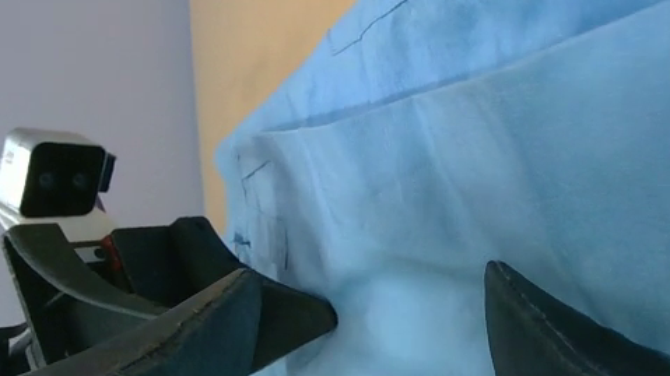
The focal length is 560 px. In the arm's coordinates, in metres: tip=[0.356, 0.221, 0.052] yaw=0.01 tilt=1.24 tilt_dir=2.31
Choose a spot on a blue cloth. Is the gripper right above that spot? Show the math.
Blue cloth: pixel (576, 91)
Going straight down, the gripper lands at: (454, 269)
Offset right in the image ≈ 0.051 m
Offset up in the image ≈ 0.045 m
Image right, in the arm's axes = (cos(yaw), sin(yaw)) = (cos(0.01), sin(0.01)) = (1.000, 0.010)
Image up, in the arm's axes = (-sin(yaw), cos(yaw)) = (-0.010, 1.000)
Move = offset right × image right + offset up × image up = 0.051 × (1.000, 0.010) + 0.045 × (-0.010, 1.000) = (0.051, 0.046) m
Goal = tip + move = (0.356, 0.221) + (0.051, 0.046) = (0.407, 0.267) m
Length of the move = √(0.051² + 0.046²) = 0.069 m
Lined up (within 0.02 m)? 0.069 ≥ 0.02, so no
